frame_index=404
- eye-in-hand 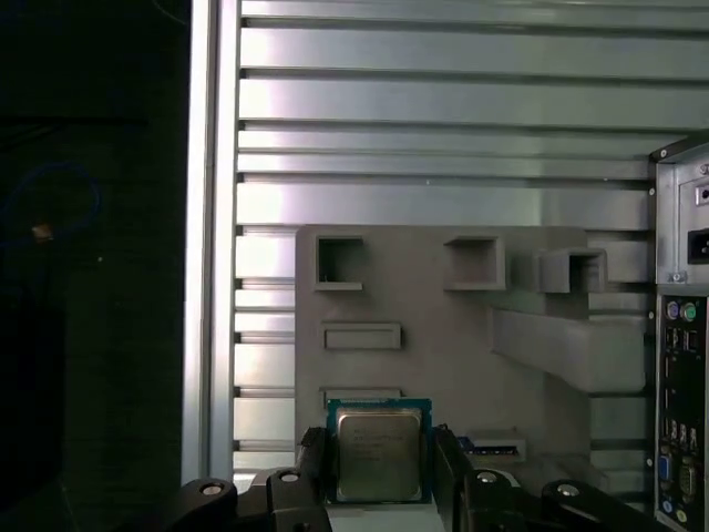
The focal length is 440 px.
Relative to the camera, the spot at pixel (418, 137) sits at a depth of 33.2 cm.
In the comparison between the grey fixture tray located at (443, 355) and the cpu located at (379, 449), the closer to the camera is the cpu.
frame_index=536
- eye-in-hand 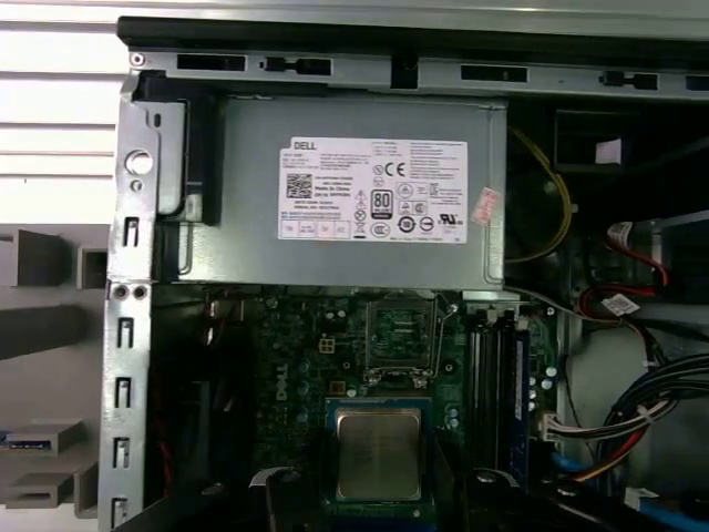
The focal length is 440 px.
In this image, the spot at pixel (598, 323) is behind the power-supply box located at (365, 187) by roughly 15.5 cm.
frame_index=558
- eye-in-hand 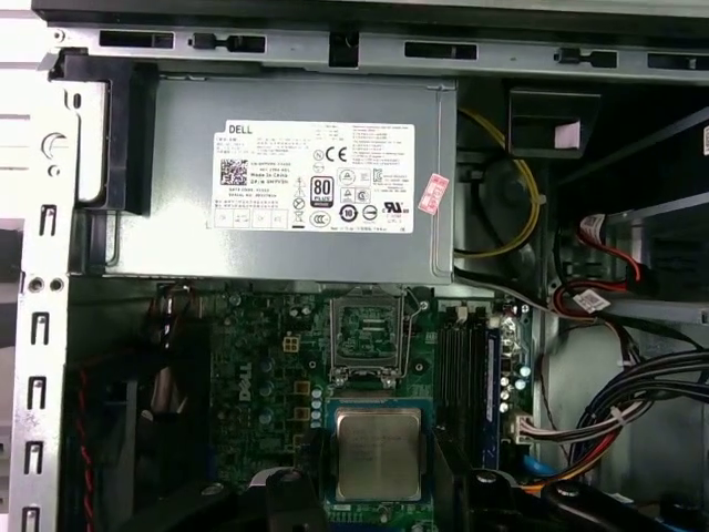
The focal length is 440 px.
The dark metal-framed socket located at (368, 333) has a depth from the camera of 31.0 cm.
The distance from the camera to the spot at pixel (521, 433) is 28.6 cm.
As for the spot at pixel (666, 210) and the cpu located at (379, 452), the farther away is the spot at pixel (666, 210).
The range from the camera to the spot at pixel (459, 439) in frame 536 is 32.0 cm.
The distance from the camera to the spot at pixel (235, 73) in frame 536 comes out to 17.1 cm.
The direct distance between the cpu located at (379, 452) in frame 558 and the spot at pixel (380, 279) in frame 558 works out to 6.2 cm.
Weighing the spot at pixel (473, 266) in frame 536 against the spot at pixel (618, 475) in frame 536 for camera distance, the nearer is the spot at pixel (473, 266) in frame 536.
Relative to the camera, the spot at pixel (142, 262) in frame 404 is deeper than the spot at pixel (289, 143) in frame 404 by 82.2 cm.
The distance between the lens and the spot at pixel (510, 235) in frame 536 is 33.6 cm.
